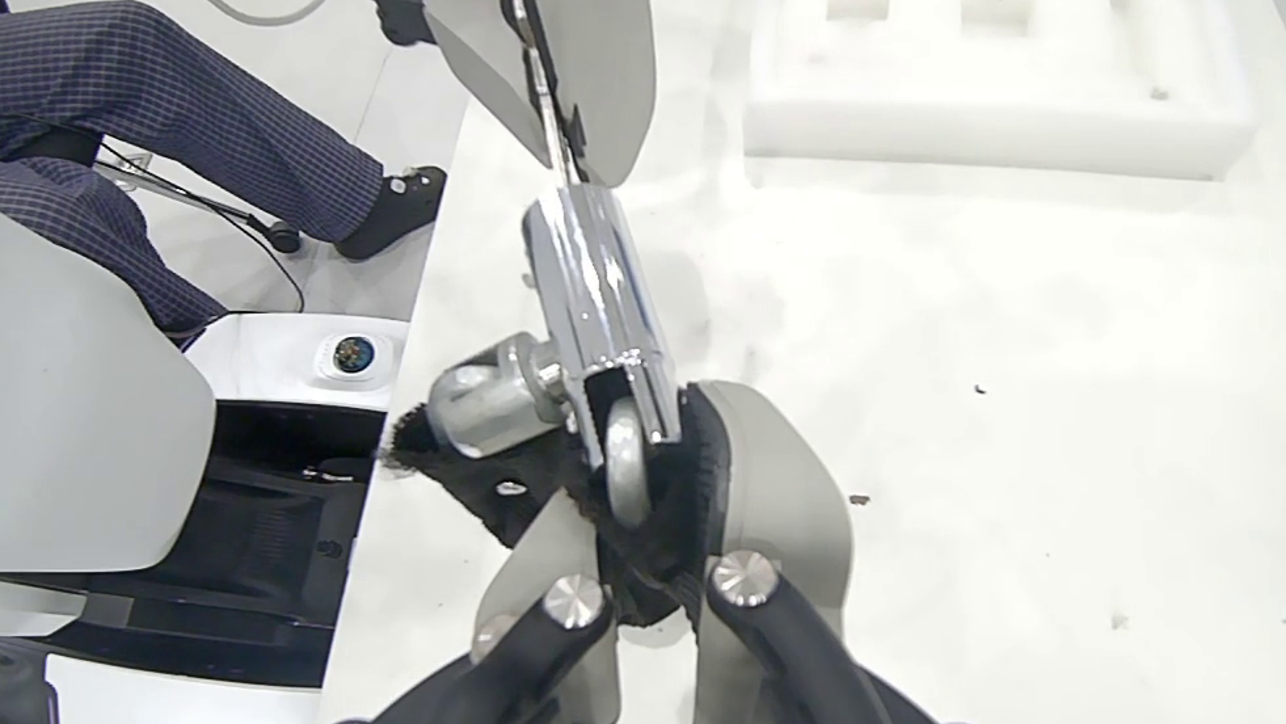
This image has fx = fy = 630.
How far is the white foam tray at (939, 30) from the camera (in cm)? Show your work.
True size ≈ 30.1 cm
Opposite edges: (756, 19), (1238, 45)
Size in pixels = √((1238 − 756)² + (45 − 19)²) = 483 px
Distance = focal length × true size / size in pixels = 630 × 30.1 / 483 = 39.3 cm
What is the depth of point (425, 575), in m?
0.361
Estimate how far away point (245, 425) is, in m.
0.774
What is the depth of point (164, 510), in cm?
41.1
